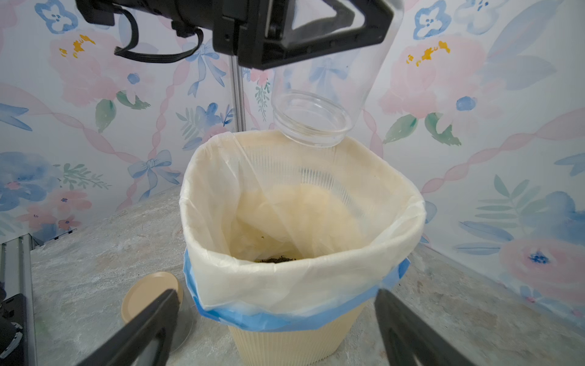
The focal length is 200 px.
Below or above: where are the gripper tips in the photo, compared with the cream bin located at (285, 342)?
The gripper tips appear above the cream bin located at (285, 342) in the photo.
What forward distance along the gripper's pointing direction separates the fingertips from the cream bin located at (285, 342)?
Moving straight along its axis, the tool tip reaches the level of the cream bin located at (285, 342) after 8.1 cm.
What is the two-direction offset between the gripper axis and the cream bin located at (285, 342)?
To line the gripper up with the cream bin located at (285, 342) in its own frame, it should move 0.6 cm to the right and 18.7 cm down.
